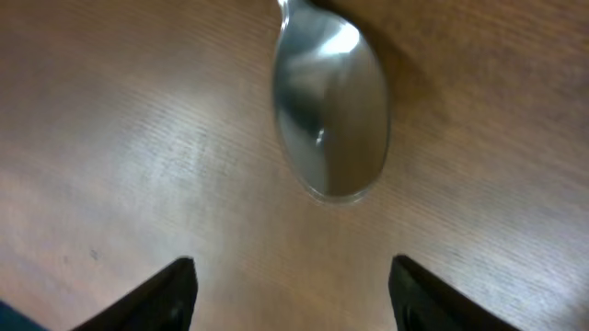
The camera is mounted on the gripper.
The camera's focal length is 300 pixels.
depth from camera for the surface at 507,163
I'd estimate 101 mm.
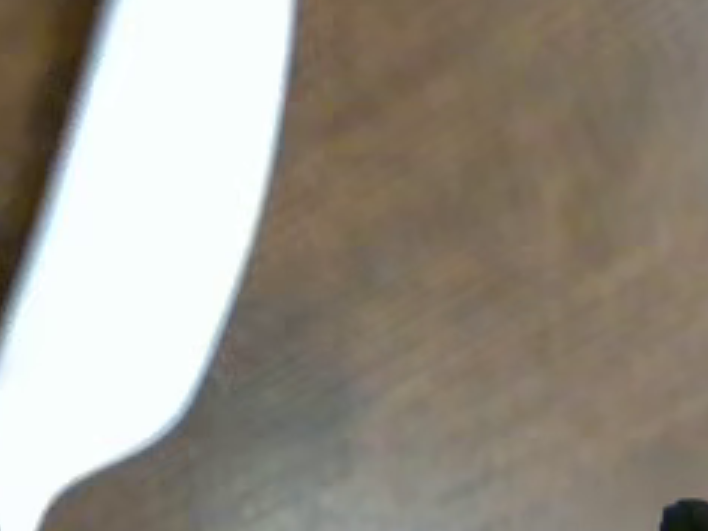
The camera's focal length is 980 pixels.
depth from camera for the surface at 427,211
I'd estimate 111 mm.
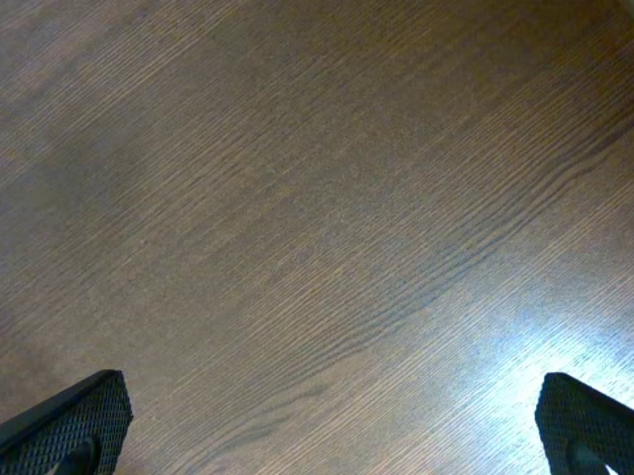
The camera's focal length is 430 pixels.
depth from camera for the surface at 600,151
I'd estimate 327 mm.
